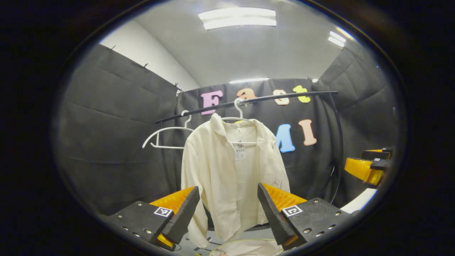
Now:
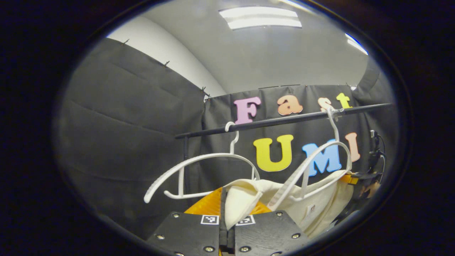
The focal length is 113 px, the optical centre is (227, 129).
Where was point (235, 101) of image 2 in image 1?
[202, 95]
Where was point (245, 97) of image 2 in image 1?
[210, 91]
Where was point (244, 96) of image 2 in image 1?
[210, 90]
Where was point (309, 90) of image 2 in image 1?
[267, 84]
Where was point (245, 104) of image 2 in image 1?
[210, 96]
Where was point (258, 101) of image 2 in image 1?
[221, 94]
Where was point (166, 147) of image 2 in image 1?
[147, 134]
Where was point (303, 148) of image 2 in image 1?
hidden
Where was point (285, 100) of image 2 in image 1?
[244, 92]
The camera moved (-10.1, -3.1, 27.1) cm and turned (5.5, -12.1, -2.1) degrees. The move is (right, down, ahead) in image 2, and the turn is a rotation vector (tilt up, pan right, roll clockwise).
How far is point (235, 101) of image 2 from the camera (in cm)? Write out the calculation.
Match in image 1: (202, 95)
Lens distortion: too large to triangulate
Estimated depth ≈ 122.4 cm
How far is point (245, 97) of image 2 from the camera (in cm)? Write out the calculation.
Match in image 1: (210, 91)
Lens distortion: too large to triangulate
Estimated depth ≈ 121.5 cm
